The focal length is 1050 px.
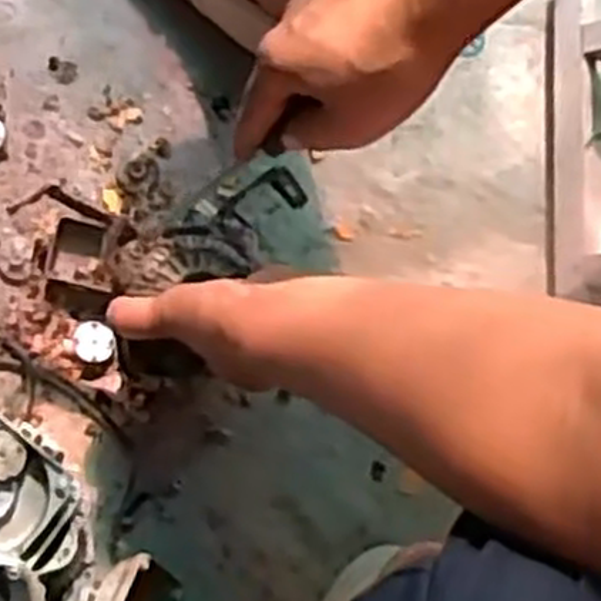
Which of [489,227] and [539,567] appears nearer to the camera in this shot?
[539,567]

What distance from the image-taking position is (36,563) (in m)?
0.634

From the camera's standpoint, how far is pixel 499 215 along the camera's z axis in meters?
0.808

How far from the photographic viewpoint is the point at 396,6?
430mm

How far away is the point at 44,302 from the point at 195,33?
0.773ft

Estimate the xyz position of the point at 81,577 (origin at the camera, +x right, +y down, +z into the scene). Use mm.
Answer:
(-147, 184, 715)

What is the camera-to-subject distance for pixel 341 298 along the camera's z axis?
486 millimetres

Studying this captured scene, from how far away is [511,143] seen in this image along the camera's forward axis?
81.5cm

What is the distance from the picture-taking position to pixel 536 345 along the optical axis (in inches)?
14.61

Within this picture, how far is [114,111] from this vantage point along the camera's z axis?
0.771 meters

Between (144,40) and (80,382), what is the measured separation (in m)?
0.264

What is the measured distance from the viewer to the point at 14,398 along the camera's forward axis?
0.739m

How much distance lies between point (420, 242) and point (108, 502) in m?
0.294

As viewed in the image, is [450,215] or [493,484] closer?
[493,484]

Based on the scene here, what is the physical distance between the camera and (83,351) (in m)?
0.744

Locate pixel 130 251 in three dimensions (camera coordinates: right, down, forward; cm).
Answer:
(-10.2, -2.9, 62.7)

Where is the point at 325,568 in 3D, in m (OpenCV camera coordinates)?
(0.015, 0.183, 0.760)

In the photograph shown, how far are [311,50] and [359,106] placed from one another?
3.3 cm

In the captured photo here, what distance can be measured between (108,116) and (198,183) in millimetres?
85

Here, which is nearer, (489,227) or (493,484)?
(493,484)

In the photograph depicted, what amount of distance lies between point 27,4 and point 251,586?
0.457 meters
